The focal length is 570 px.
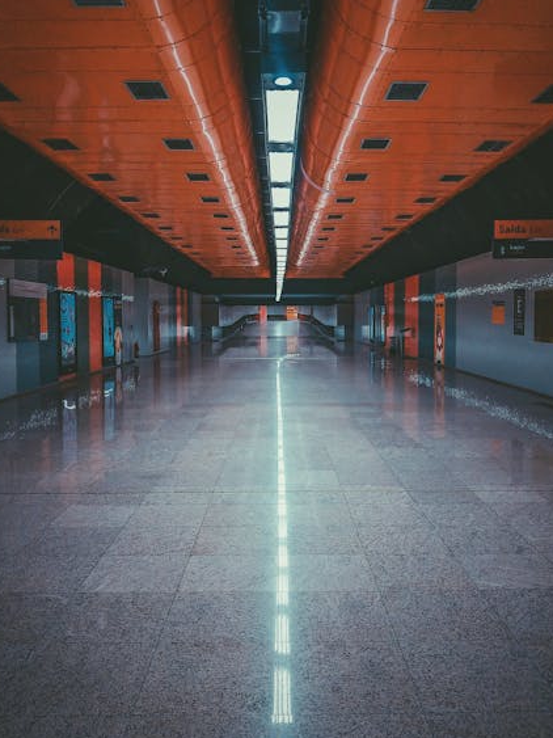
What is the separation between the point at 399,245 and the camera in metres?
18.9

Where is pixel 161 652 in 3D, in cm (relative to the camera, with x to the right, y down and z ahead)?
(-53, 132, 271)

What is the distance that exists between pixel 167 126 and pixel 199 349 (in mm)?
24060

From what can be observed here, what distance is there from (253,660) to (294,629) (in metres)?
0.31

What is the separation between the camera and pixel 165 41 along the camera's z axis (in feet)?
14.3

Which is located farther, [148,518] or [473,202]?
[473,202]

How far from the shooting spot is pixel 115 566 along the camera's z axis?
3655 millimetres

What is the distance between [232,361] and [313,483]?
1698 cm

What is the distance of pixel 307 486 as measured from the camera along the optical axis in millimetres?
5344

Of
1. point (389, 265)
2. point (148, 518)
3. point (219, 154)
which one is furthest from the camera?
point (389, 265)

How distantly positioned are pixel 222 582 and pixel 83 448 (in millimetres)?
4188

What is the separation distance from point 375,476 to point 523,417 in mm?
4619

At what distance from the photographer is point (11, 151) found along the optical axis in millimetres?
7979

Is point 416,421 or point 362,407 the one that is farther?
point 362,407

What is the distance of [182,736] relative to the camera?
2165 millimetres

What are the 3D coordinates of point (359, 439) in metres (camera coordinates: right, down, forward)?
(1.09, 0.92, 7.42)

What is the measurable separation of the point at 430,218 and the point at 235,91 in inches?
380

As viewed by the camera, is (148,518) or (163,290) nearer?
(148,518)

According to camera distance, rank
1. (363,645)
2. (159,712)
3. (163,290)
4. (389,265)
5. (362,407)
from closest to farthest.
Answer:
(159,712) < (363,645) < (362,407) < (389,265) < (163,290)

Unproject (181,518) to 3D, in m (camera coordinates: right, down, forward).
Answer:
(-0.74, 1.17, 4.53)

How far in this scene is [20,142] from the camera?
26.1ft

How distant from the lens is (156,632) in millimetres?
2878

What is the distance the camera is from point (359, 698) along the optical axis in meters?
2.36
